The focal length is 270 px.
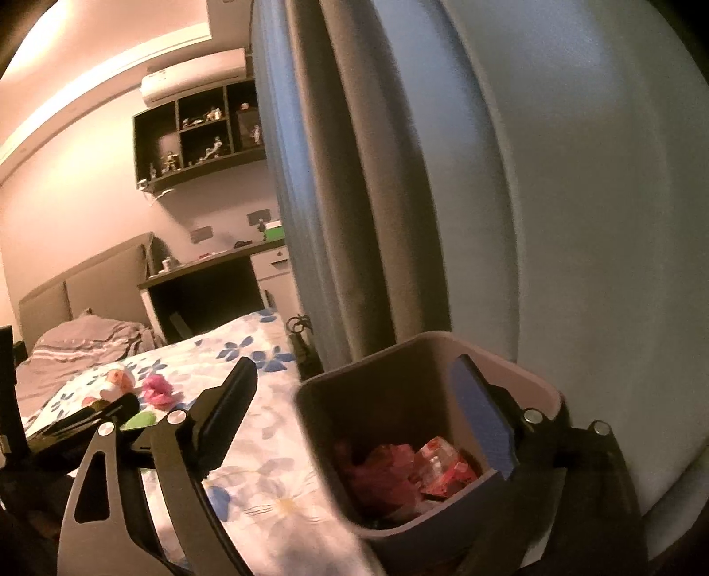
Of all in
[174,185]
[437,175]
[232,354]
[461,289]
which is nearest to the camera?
[437,175]

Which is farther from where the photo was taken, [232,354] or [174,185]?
[174,185]

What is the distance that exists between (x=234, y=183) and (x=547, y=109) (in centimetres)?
210.4

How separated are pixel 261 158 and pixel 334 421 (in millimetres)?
1982

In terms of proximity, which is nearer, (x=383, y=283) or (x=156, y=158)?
(x=383, y=283)

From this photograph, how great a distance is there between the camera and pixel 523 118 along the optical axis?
15.6cm

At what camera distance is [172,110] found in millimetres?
1336

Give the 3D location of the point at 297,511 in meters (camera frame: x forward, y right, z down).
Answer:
(0.184, -0.051, 0.201)

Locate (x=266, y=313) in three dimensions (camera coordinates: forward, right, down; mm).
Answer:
(691, -225, 62)

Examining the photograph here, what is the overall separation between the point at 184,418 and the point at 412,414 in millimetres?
393

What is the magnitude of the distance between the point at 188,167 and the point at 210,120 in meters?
0.37

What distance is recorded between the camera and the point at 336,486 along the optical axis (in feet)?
0.64

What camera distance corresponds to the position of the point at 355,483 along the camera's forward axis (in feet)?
1.04

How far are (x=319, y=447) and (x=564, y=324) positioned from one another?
264mm

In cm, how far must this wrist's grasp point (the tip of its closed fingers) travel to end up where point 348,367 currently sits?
23.6

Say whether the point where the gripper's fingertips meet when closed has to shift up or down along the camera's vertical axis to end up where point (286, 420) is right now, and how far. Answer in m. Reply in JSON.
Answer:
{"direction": "down", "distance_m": 0.131}

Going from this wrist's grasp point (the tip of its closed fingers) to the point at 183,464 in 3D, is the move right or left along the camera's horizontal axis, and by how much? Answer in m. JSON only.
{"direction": "left", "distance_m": 0.046}

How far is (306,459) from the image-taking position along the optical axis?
247mm

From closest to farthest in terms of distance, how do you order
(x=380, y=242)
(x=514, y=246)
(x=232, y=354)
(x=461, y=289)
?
1. (x=514, y=246)
2. (x=461, y=289)
3. (x=380, y=242)
4. (x=232, y=354)

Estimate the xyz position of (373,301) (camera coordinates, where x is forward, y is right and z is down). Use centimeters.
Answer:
(42.8, 3.2, 1.7)

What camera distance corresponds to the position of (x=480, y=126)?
20.6cm

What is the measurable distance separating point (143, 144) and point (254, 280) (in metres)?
1.40

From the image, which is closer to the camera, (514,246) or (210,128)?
(514,246)

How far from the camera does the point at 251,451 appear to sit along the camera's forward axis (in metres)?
0.27

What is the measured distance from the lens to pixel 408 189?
34.5cm

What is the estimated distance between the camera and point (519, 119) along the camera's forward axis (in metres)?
0.16

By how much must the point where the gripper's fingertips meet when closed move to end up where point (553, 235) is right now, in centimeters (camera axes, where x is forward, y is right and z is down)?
(4.7, 16.3, -8.1)
